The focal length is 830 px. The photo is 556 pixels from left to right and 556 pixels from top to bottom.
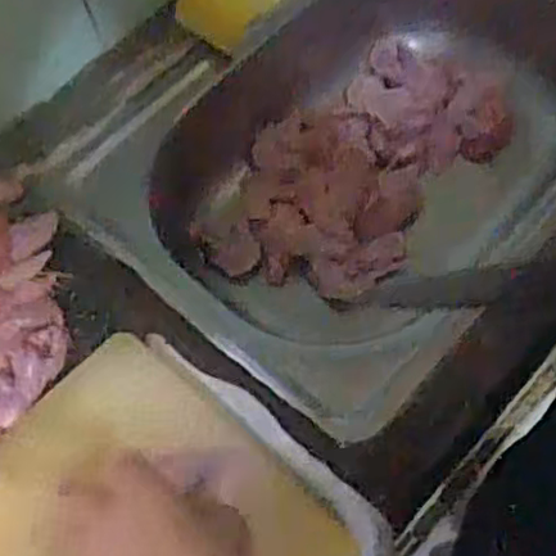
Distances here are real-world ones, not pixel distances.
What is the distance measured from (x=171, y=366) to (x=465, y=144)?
424mm

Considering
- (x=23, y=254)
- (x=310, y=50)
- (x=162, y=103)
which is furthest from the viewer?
(x=310, y=50)

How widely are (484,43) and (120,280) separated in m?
0.50

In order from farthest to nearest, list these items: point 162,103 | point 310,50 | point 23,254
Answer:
point 310,50 > point 162,103 > point 23,254

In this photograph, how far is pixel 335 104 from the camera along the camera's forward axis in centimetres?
90.3

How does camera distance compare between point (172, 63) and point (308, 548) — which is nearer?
point (308, 548)

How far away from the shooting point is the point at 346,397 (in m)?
0.64

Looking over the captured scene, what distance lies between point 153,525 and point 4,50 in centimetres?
47.9

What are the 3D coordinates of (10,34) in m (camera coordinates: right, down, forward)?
(-0.228, -0.210, 0.731)

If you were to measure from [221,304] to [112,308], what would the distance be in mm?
98

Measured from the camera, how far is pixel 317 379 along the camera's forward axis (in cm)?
64.8

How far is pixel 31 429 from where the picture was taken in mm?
618

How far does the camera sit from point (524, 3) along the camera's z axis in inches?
34.67

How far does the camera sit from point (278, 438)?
0.61 m

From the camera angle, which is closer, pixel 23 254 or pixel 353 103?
pixel 23 254

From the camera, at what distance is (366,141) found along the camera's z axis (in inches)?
34.21

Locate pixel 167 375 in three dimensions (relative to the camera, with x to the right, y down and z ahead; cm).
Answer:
(-8.2, 7.3, 63.0)

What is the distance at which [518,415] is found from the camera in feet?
1.77

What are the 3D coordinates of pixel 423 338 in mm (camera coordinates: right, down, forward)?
(119, 49, 670)

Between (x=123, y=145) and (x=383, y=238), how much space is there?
0.27 meters

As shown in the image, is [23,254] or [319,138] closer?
[23,254]

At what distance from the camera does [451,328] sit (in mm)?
662

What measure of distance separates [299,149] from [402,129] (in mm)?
122
